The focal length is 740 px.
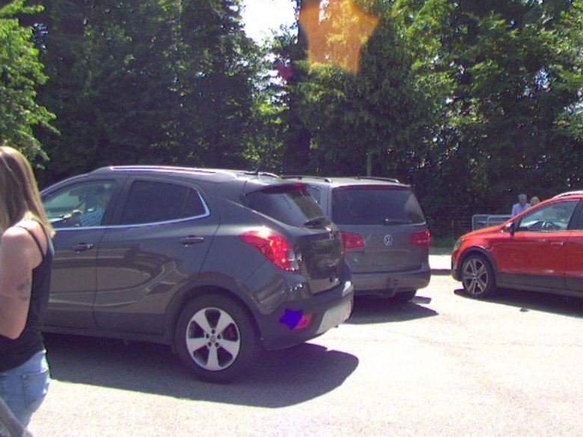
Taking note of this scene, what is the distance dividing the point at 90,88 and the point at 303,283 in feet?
72.3

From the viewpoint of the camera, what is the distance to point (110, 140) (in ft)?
84.0

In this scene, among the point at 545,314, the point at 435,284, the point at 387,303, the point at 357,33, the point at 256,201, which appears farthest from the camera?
the point at 357,33

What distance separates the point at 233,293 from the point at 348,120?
12.9m

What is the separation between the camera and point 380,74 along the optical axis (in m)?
17.8

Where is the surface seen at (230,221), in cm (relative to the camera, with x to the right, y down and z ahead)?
(-48, 2, 585)

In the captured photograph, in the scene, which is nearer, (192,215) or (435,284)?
(192,215)

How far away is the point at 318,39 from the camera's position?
81.4ft

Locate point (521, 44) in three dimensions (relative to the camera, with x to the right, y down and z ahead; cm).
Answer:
(778, -569, 2503)

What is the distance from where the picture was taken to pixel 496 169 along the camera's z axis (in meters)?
24.6

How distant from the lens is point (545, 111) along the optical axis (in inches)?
943

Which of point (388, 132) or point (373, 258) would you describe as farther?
point (388, 132)

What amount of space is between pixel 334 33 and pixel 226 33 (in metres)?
9.21

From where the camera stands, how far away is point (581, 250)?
9.06m

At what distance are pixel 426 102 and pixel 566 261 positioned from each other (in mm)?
8997

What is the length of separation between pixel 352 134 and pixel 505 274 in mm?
8921

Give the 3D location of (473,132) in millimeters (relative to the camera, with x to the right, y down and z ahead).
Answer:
(5998, -2729, 24540)

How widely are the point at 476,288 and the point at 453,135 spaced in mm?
15853

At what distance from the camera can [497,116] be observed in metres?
24.6

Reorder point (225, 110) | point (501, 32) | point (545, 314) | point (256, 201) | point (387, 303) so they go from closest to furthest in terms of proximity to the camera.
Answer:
point (256, 201)
point (545, 314)
point (387, 303)
point (501, 32)
point (225, 110)

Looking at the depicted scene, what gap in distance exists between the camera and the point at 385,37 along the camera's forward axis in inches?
704

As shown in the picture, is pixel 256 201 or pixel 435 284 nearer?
pixel 256 201

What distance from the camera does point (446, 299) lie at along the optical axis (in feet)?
33.1
